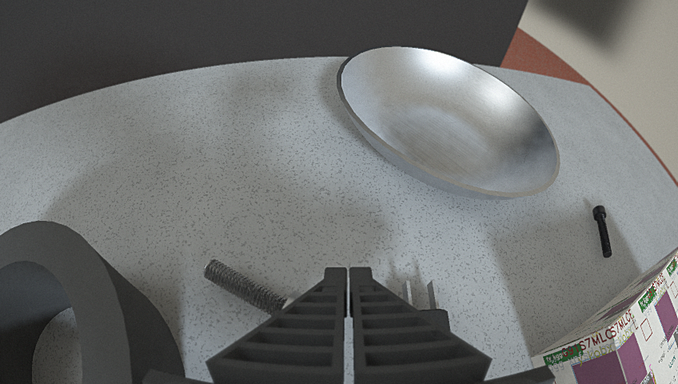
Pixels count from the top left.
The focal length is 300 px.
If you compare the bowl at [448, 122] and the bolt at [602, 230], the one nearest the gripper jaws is the bowl.
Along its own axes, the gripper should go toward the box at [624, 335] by eleven centimetres to the right and one centimetre down.
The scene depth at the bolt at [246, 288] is eleven centimetres.
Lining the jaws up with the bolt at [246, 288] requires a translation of four centimetres to the left and zero centimetres down.
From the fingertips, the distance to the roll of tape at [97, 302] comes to nine centimetres.
